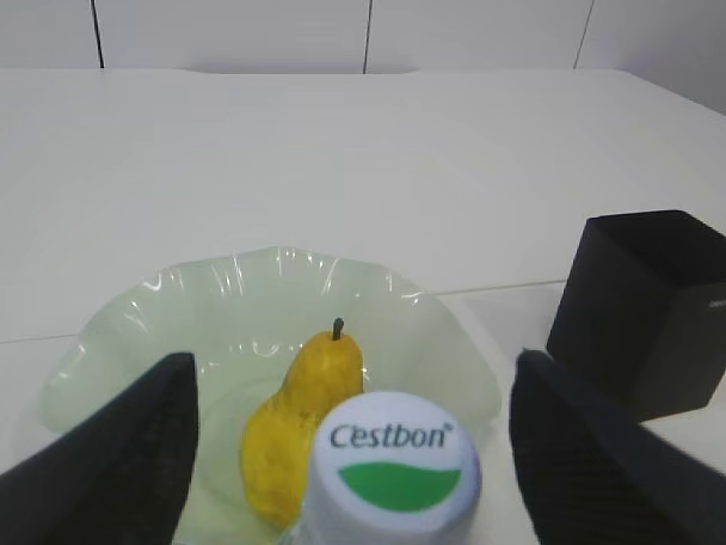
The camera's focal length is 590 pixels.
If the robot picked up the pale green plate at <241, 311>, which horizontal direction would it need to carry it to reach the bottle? Right
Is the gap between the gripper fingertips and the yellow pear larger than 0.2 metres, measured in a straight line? No
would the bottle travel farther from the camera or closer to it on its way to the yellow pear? Farther
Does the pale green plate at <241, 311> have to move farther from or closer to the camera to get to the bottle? Closer
